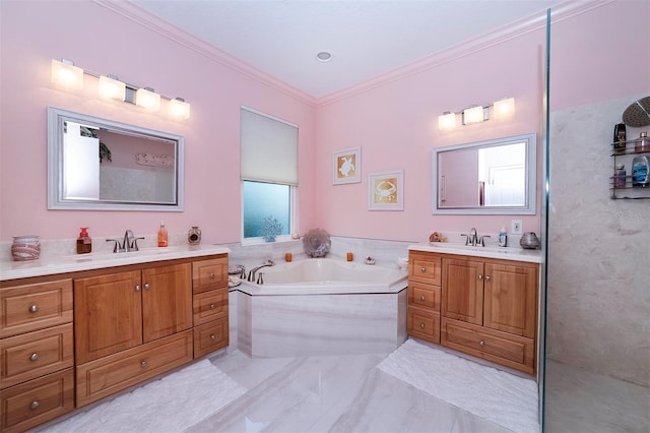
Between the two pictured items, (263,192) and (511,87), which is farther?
(263,192)

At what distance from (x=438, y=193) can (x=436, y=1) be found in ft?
5.20

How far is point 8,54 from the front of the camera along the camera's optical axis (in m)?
1.61

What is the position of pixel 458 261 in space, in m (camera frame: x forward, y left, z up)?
(2.17, -1.09, -0.37)

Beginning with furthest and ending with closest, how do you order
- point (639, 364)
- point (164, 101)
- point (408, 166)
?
point (408, 166), point (164, 101), point (639, 364)

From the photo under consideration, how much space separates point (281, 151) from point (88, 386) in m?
2.63

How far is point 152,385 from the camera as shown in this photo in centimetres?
182

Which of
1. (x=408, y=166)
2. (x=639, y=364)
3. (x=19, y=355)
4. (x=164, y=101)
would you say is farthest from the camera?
(x=408, y=166)

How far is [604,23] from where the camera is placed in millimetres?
1916

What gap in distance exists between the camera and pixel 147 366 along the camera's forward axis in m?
1.77

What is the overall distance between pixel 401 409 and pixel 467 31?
2.99 metres

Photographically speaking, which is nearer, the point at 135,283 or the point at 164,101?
the point at 135,283

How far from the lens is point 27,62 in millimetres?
1676

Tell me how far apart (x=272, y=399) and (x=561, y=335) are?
215cm

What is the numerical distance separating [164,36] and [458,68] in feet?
8.83

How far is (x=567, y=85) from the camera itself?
80.0 inches

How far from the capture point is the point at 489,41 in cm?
240

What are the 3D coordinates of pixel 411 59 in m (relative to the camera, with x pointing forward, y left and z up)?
(2.77, -0.90, 1.63)

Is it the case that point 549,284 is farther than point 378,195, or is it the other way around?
point 378,195

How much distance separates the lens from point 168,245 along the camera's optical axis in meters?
2.28

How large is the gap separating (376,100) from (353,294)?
225 centimetres

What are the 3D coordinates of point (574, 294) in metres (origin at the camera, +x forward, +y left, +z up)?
(1.99, -1.85, -0.58)

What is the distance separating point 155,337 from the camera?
71.2 inches
